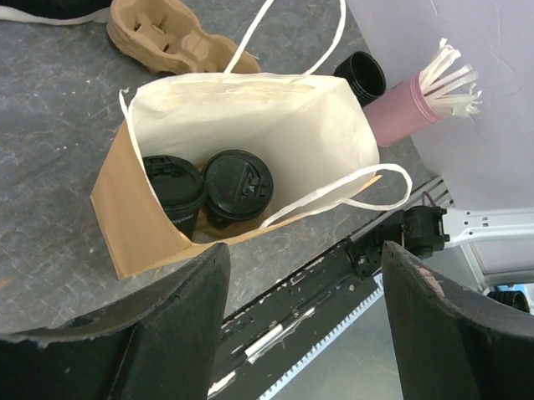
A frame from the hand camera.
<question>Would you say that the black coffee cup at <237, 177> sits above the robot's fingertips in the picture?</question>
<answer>Yes.</answer>
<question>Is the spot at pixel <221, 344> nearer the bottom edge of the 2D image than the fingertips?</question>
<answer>Yes.</answer>
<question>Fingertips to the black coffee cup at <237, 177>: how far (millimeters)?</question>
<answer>302 millimeters.</answer>
